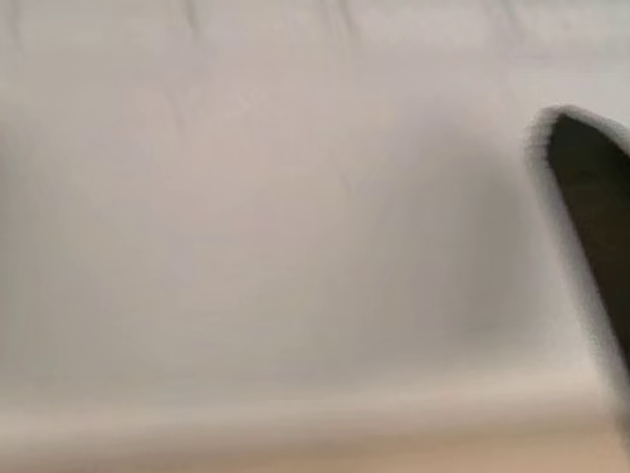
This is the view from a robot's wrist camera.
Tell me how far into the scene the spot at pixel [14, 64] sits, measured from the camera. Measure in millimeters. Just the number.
133

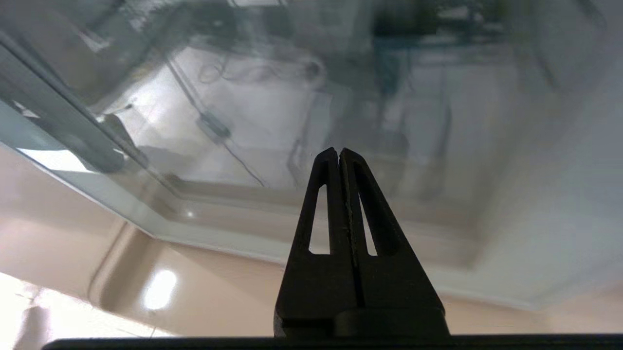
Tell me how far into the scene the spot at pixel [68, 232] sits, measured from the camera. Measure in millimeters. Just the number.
416

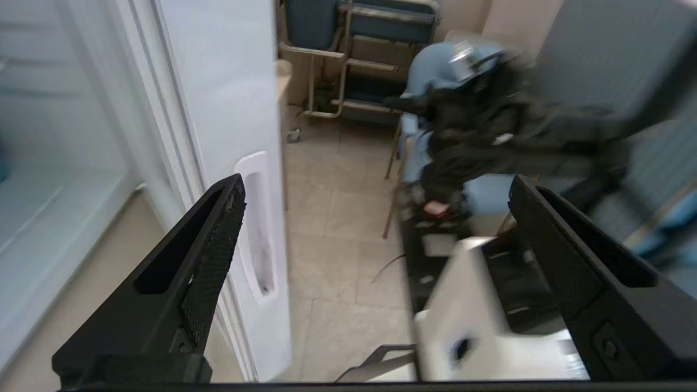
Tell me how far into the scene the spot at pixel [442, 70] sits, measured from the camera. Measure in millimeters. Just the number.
1469

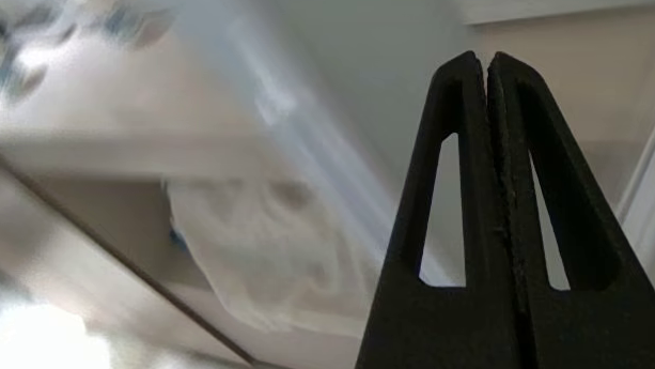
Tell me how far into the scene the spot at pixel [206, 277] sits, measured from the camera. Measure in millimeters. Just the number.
1409

